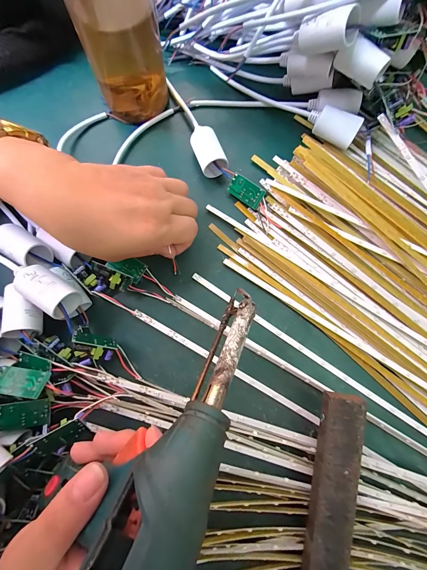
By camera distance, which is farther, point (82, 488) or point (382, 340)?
point (382, 340)

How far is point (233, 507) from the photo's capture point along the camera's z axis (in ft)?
0.69

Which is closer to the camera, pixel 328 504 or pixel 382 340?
pixel 328 504

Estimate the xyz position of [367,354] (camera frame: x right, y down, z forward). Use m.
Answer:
(0.148, 0.067, 0.245)

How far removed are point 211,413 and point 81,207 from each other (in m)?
0.15

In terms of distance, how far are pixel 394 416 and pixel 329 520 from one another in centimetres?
10.8

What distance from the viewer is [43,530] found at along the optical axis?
0.408 ft

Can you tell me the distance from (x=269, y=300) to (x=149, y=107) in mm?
246

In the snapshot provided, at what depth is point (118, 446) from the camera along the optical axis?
0.17 m

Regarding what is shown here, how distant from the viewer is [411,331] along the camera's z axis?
0.25 meters

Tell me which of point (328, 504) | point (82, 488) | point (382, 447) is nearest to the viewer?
point (82, 488)

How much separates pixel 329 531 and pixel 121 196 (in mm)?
296

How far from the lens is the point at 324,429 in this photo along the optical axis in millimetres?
204

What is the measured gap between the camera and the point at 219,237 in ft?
0.88

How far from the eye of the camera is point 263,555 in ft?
0.69

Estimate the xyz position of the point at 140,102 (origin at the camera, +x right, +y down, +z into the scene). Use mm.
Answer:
(-78, -195, 274)

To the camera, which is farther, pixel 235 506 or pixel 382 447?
pixel 382 447

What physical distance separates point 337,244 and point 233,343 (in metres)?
0.16

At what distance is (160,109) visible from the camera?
289 millimetres

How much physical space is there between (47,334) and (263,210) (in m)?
0.24

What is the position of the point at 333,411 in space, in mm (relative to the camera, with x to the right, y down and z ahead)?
(96, 101, 203)

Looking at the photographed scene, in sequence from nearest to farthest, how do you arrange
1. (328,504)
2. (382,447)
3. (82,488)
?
1. (82,488)
2. (328,504)
3. (382,447)

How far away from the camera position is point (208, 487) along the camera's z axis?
120 millimetres
